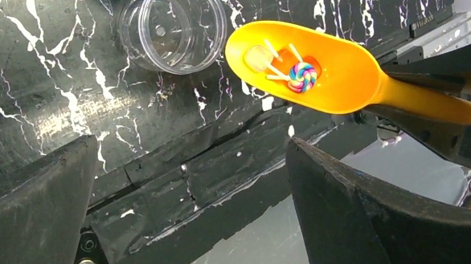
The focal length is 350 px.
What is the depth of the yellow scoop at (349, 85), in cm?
27.0
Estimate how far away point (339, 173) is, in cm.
10.0
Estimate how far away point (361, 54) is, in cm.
26.9
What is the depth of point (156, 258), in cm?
38.2
